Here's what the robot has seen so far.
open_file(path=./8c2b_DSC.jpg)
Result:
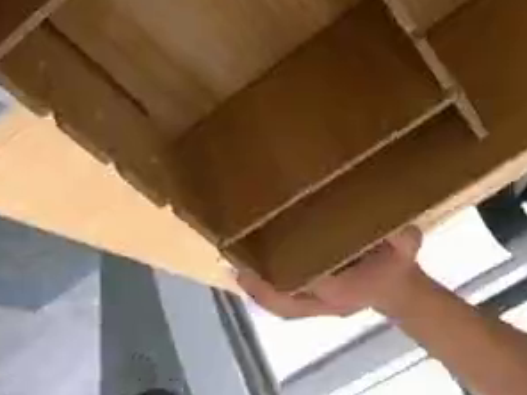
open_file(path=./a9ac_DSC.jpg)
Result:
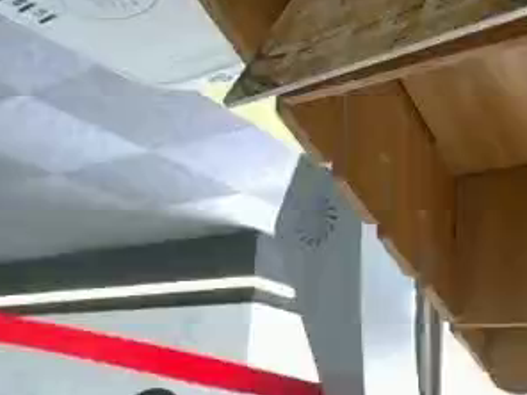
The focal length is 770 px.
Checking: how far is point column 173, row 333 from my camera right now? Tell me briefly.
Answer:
It's about 3698 millimetres away.
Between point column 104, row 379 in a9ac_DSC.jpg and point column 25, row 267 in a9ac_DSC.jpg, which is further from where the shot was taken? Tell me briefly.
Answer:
Point column 25, row 267 in a9ac_DSC.jpg lies farther out.
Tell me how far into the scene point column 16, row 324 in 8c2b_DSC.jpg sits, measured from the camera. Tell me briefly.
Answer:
Maybe 2240 millimetres.
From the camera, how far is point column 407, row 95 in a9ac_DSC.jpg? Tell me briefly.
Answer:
It's about 239 millimetres away.
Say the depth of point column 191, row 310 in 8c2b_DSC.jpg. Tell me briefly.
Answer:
About 1518 millimetres.
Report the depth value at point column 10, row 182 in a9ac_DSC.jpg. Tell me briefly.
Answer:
The depth is 3146 millimetres.
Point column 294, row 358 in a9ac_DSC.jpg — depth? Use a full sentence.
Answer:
The camera is 3599 millimetres from point column 294, row 358 in a9ac_DSC.jpg.
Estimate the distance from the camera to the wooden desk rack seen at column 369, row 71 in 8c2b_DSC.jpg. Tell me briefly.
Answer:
272 millimetres, roughly.
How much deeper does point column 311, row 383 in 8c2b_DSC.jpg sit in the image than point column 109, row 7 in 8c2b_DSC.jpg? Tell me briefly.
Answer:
Estimated 3739 millimetres.
